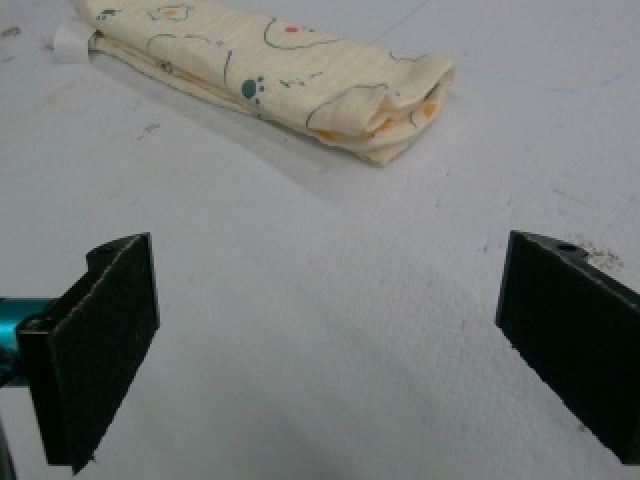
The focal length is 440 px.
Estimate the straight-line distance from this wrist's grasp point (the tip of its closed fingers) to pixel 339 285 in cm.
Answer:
5.6

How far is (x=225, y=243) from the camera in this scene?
0.605 feet

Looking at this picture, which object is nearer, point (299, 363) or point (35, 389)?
point (35, 389)

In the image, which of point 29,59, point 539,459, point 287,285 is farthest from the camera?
point 29,59

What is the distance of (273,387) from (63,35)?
306 mm

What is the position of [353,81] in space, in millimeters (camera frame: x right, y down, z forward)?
(16, -77, 213)

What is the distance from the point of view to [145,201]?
20.6 cm

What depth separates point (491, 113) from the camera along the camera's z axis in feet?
0.721

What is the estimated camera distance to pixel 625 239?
168 mm

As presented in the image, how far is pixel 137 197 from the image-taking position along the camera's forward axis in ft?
0.682

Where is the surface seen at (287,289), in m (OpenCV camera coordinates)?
(-0.013, 0.019, 0.167)

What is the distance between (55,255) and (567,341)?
0.651ft

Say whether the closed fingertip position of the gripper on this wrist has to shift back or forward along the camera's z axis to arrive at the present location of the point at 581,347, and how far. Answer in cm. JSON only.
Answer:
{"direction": "back", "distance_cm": 3.2}

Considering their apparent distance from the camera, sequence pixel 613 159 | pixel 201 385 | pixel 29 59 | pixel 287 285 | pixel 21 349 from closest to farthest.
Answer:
1. pixel 21 349
2. pixel 201 385
3. pixel 287 285
4. pixel 613 159
5. pixel 29 59

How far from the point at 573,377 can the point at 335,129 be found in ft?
0.451

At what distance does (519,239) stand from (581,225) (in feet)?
0.310

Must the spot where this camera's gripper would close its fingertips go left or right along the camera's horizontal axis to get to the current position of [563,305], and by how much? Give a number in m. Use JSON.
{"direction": "right", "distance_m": 0.046}

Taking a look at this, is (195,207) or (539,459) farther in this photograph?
(195,207)

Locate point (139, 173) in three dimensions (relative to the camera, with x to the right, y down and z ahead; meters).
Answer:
(-0.095, -0.035, 0.219)

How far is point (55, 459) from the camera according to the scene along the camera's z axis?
6.4 centimetres

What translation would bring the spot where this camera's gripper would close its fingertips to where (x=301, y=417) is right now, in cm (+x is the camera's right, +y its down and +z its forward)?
(-0.5, 5.0, 2.5)

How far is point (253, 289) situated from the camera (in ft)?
0.554

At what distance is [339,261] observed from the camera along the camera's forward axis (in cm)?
17.3

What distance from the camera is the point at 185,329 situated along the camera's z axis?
161mm

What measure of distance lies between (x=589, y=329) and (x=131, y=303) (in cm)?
8.6

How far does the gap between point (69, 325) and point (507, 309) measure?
8.9 centimetres

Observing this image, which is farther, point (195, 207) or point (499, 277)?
point (195, 207)
